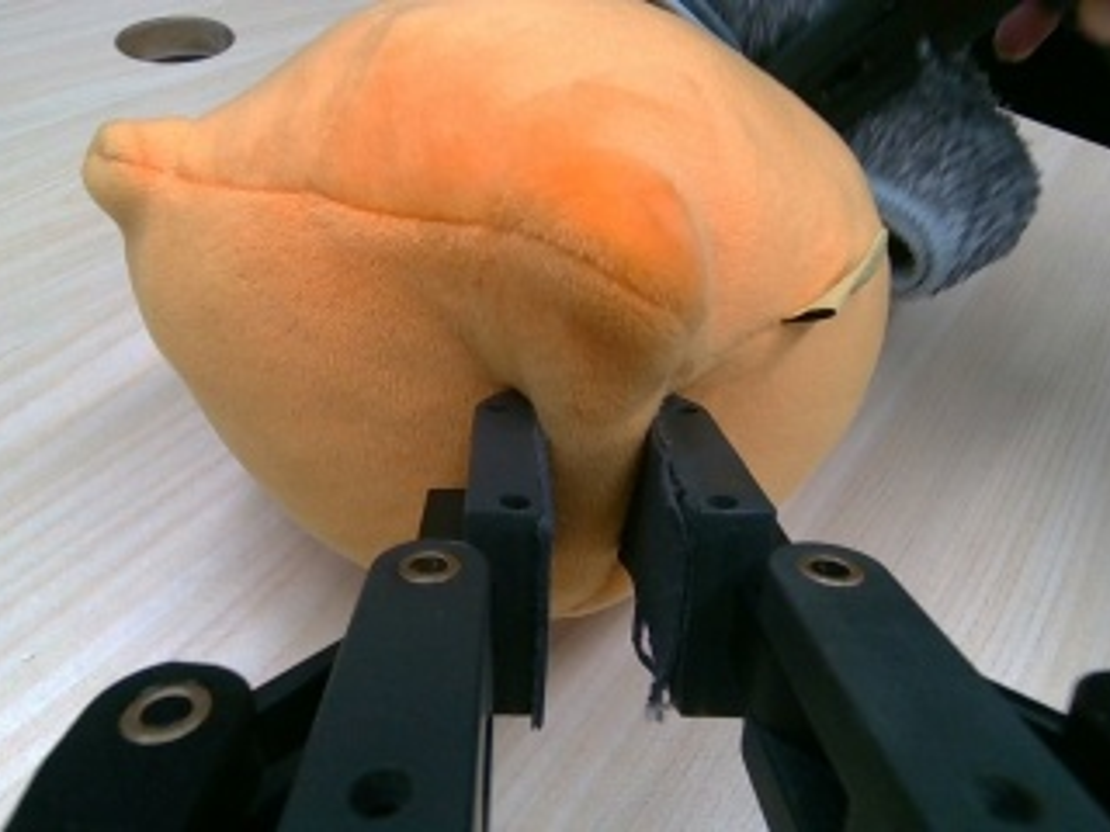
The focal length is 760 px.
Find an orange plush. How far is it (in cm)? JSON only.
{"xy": [518, 199], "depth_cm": 8.3}
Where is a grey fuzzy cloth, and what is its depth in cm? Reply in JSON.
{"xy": [934, 147], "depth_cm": 16.1}
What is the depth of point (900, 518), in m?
0.193
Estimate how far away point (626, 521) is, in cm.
10.1
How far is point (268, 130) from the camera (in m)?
0.101
